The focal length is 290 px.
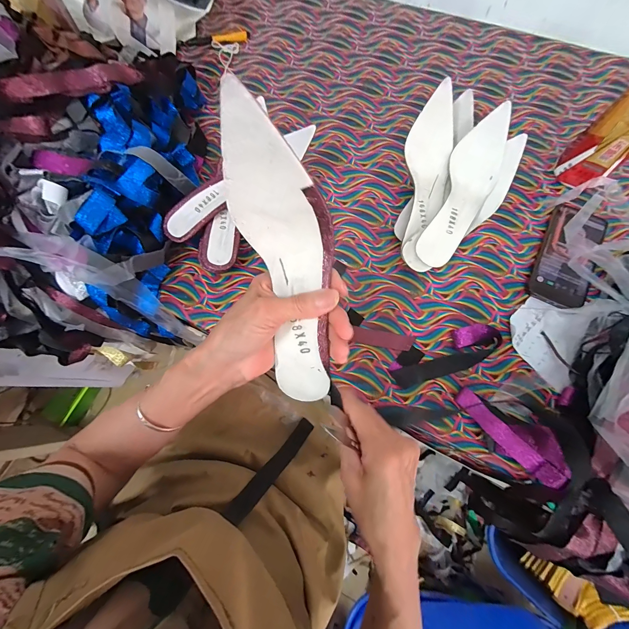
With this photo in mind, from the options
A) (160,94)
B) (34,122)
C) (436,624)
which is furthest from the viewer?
(436,624)

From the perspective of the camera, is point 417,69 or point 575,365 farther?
point 417,69

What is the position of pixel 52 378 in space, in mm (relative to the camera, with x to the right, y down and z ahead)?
(-733, 178, 816)

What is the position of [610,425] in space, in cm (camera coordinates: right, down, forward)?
(32.5, 12.2, 32.0)

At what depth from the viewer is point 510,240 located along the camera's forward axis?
45.5 centimetres

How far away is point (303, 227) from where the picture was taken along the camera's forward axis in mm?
236

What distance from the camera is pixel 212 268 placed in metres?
0.432

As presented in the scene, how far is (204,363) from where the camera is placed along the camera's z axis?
0.245 m

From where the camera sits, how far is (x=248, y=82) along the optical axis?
55.7 centimetres

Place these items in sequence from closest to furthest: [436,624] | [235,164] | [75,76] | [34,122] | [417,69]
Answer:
[235,164], [34,122], [75,76], [417,69], [436,624]

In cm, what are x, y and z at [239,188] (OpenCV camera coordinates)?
(-5.7, -9.6, 22.2)

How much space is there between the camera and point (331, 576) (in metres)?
0.417

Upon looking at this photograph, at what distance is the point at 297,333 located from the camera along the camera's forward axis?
26.3 centimetres

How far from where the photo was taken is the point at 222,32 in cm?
60.3

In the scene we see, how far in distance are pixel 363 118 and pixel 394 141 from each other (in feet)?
0.250

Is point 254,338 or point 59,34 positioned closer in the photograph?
point 254,338

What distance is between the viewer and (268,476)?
0.412 metres

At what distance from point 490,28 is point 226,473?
93.5cm

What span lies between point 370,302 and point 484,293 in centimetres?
16.8

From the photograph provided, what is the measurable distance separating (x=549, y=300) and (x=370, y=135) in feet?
1.296

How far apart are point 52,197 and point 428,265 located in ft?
1.690

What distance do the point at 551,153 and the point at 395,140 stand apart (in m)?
0.264

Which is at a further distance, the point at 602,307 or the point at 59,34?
the point at 59,34
